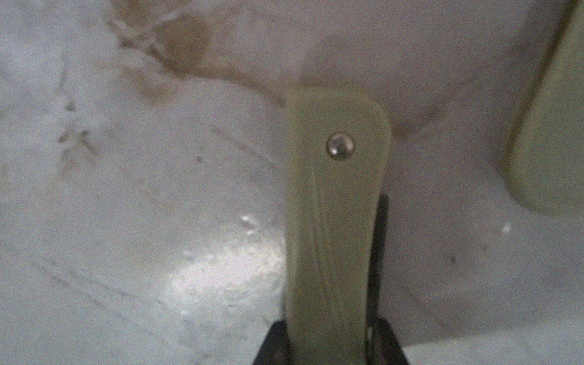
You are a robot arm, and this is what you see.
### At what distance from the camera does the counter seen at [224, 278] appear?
4.0 inches

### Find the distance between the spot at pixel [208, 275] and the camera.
4.0 inches

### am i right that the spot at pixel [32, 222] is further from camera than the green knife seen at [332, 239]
yes

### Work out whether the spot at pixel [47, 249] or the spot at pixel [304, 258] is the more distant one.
the spot at pixel [47, 249]

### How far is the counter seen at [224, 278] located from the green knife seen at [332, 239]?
1.5 inches

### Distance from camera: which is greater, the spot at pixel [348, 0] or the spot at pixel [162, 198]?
the spot at pixel [162, 198]

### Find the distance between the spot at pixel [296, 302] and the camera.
3.3 inches

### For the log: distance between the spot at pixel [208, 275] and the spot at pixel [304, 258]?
1.3 inches

